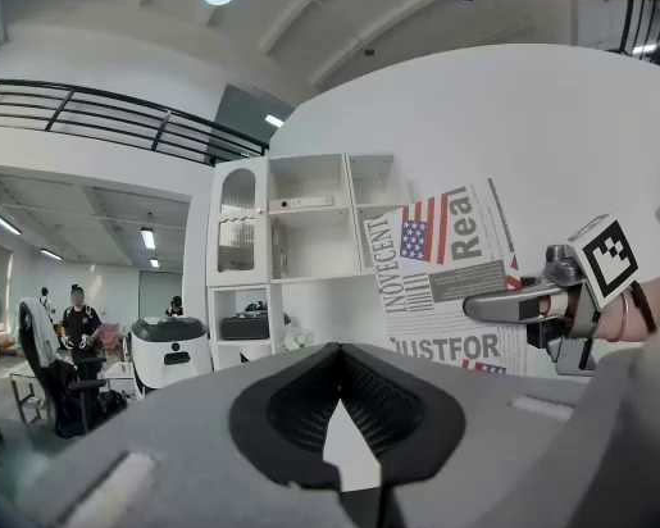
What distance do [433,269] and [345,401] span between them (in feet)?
0.600

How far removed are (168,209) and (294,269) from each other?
2.399m

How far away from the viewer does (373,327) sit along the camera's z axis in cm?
117.2

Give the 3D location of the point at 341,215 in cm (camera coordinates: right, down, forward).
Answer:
(5.8, -24.4, 95.7)

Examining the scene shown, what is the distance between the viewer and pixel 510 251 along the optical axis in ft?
0.539

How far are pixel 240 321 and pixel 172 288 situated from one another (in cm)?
466.7

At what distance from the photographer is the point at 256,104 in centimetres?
293.8

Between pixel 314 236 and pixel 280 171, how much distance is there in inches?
16.62

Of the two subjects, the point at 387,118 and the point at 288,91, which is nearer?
the point at 387,118

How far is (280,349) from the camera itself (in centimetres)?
81.6

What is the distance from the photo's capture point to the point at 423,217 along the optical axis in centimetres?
22.2

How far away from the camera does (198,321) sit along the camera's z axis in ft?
4.036

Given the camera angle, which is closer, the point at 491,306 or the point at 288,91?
the point at 491,306

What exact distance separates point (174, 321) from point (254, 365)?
141.2 centimetres

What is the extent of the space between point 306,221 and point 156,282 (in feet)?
16.366

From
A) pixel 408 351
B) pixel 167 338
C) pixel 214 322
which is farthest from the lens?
pixel 167 338

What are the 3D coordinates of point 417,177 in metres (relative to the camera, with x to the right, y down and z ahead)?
(0.495, -0.488, 0.976)

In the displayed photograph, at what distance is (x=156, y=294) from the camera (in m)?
3.754

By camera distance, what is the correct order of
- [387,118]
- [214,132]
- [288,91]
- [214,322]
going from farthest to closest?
1. [288,91]
2. [214,132]
3. [387,118]
4. [214,322]

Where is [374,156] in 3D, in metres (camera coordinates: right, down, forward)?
(0.240, -0.574, 0.933)

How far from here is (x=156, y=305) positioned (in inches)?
146.29

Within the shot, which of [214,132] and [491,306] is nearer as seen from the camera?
[491,306]

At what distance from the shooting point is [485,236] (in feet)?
0.593
